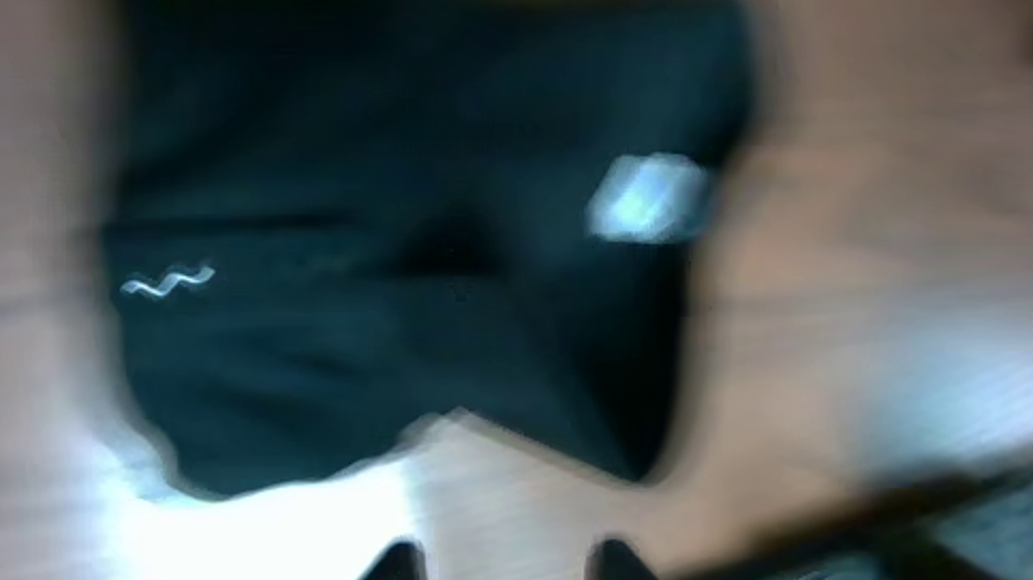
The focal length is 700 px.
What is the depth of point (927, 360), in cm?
40.7
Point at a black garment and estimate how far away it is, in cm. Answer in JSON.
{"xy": [381, 123], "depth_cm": 26.8}
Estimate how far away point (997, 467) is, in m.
0.456
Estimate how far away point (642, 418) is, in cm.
34.1
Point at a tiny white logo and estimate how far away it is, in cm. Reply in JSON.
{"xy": [176, 279], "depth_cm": 25.3}
